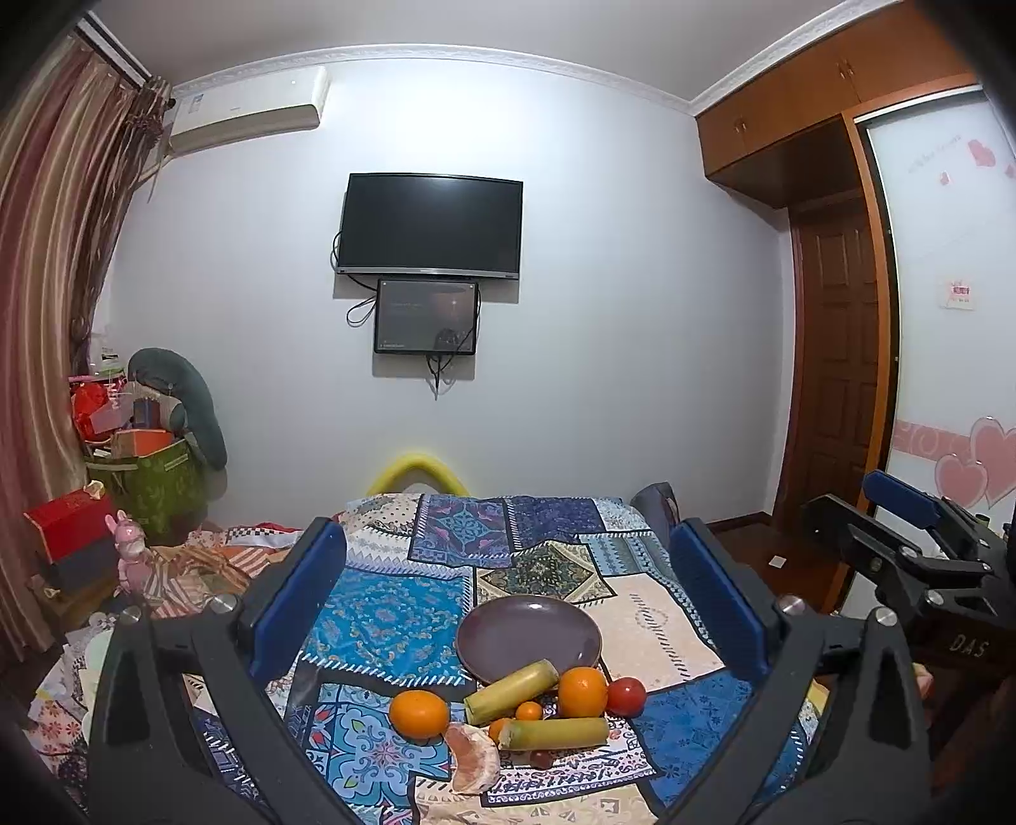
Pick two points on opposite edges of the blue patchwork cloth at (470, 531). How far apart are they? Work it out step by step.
Physical size ≈ 19.6 cm
Endpoints: (414, 527), (507, 535)
Size in the image = sqrt((507 - 414)^2 + (535 - 527)^2) = 93 px
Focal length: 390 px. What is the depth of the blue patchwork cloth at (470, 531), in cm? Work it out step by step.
Depth = focal length * physical size / size in the image = 390 * 19.6 / 93 = 82.2 cm
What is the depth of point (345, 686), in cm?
33.3
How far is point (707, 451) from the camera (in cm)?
188.6
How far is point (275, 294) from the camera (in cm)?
135.2
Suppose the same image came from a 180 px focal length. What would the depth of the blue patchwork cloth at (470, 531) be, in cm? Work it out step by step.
Depth = focal length * physical size / size in the image = 180 * 19.6 / 93 = 37.9 cm
